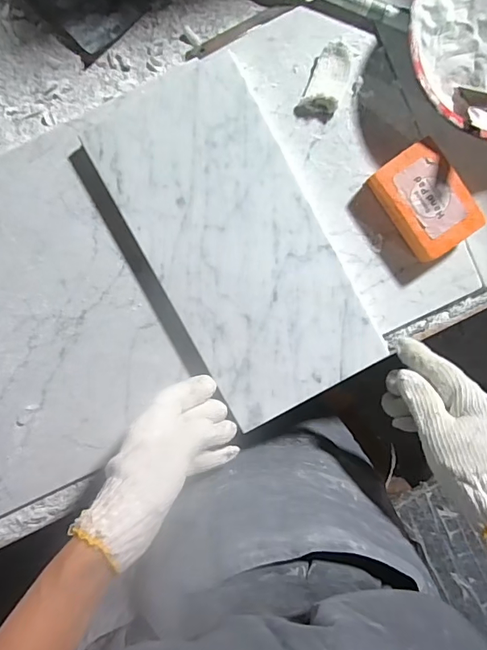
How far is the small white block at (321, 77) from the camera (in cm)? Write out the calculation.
Opposite edges: (341, 41), (307, 118)
Physical size ≈ 7.5 cm
Size in the image = √((341 - 307)² + (118 - 41)²) = 84 px
Focal length ≈ 440 px
Distance from the camera = focal length · physical size / size in the image = 440 · 7.5 / 84 = 39.3 cm
